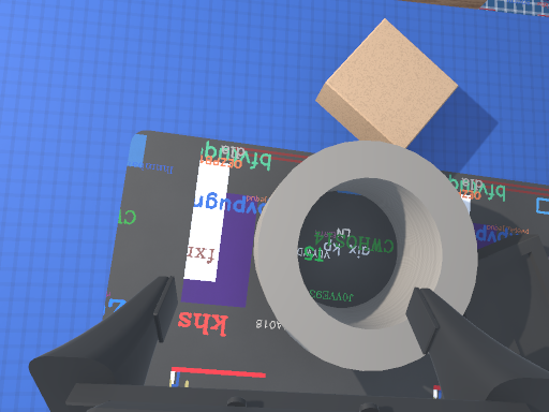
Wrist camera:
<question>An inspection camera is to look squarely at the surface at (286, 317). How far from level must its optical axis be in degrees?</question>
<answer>90</answer>
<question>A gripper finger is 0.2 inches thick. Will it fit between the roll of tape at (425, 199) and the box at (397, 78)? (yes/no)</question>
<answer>yes</answer>
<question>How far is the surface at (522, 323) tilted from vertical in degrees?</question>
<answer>90</answer>
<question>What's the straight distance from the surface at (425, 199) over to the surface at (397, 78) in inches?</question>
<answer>3.1</answer>
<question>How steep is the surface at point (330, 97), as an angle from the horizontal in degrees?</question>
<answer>90</answer>
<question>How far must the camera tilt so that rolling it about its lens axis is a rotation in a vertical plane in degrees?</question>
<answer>82</answer>
